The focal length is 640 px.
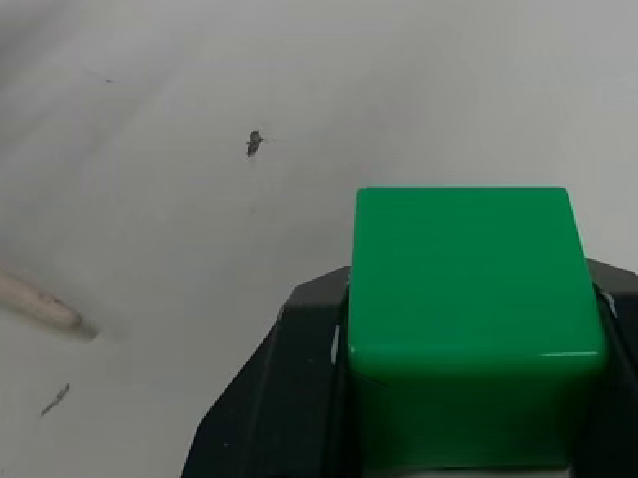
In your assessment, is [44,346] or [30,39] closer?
[44,346]

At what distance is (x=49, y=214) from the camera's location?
0.418 feet

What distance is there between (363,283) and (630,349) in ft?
0.099

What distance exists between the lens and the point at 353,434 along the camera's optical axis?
0.069 metres

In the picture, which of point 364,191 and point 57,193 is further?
point 57,193

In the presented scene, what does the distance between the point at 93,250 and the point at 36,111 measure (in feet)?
0.176

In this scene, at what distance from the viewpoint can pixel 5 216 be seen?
0.128 meters

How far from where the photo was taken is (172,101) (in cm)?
15.1

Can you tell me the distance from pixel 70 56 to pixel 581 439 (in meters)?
0.151

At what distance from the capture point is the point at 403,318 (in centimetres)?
7.1

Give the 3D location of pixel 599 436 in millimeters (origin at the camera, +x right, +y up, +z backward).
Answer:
(31, -22, -68)

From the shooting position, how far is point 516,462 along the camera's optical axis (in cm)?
8.2

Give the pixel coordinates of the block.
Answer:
[465, 281]

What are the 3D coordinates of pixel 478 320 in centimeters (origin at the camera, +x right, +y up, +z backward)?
(1.8, -0.9, -6.9)

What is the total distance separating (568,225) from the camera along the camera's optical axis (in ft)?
0.254

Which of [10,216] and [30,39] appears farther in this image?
[30,39]

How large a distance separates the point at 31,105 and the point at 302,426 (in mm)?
127

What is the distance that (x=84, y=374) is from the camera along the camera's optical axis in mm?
103
